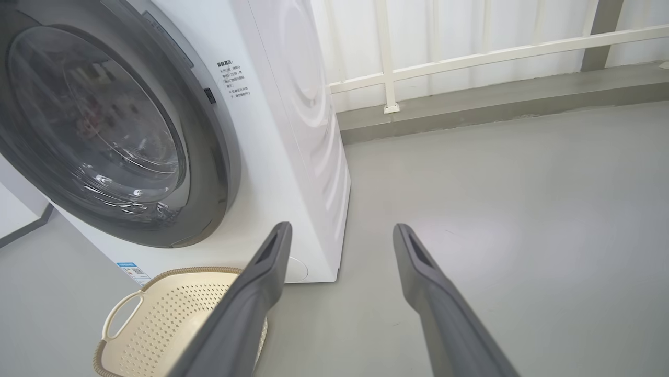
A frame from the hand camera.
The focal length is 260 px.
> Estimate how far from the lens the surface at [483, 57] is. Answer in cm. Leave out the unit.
97.6
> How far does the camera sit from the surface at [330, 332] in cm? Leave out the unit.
48.8
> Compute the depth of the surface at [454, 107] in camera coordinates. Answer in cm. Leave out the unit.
102.1
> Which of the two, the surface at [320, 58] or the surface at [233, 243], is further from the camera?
surface at [320, 58]
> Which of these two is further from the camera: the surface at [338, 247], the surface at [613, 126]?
surface at [613, 126]
